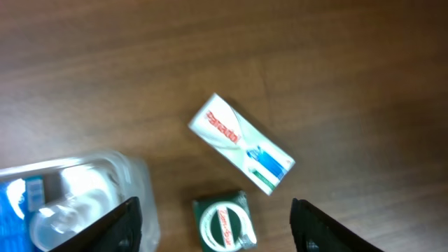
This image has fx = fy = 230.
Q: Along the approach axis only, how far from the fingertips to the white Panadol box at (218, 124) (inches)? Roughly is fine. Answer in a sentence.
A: Along the gripper's pointing direction, the white Panadol box at (218, 124) lies ahead of the fingertips by 6 inches.
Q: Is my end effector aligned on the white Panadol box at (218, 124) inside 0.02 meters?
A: no
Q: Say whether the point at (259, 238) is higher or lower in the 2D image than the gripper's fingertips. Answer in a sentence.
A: In the 2D image, the point at (259, 238) appears lower than the gripper's fingertips.
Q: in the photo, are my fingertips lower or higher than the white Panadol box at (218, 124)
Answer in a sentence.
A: The fingertips are lower in the photo.
